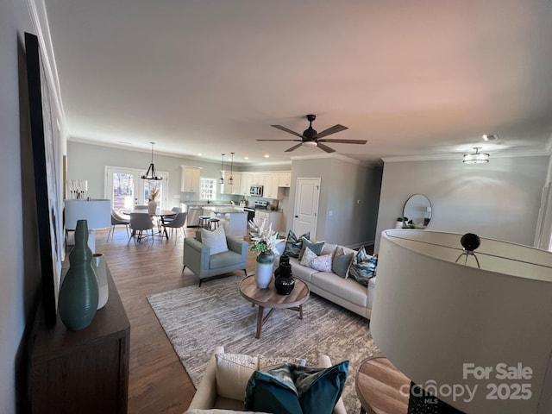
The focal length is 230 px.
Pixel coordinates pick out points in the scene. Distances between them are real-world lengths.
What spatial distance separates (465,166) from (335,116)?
3.60 m

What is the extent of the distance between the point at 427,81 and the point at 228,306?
3.32m

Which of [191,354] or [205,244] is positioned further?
[205,244]

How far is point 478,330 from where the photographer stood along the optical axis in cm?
47

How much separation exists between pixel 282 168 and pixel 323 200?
3.11 metres

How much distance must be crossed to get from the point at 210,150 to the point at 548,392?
703 cm

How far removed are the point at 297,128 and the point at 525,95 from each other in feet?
8.34

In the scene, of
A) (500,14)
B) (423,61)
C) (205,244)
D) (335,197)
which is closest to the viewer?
(500,14)

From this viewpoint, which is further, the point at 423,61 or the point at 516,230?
the point at 516,230

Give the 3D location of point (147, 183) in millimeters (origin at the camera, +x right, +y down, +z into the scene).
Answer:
(-4320, -795, 7668)

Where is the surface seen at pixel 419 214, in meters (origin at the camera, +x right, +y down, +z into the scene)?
(3.37, 0.17, 5.37)

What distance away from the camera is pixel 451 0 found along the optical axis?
3.90 feet

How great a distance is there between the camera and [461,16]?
4.23 ft

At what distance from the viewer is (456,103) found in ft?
7.84

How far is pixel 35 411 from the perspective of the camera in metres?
0.95

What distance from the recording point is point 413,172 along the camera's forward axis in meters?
5.48

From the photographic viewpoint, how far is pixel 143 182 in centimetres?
759

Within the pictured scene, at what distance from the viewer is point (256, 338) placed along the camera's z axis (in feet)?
8.15

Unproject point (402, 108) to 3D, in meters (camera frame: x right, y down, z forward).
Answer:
(1.44, -1.13, 2.61)

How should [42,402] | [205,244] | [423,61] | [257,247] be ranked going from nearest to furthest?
[42,402] → [423,61] → [257,247] → [205,244]

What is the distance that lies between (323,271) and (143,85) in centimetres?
329

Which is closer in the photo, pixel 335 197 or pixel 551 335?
pixel 551 335

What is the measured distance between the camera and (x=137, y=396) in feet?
5.80
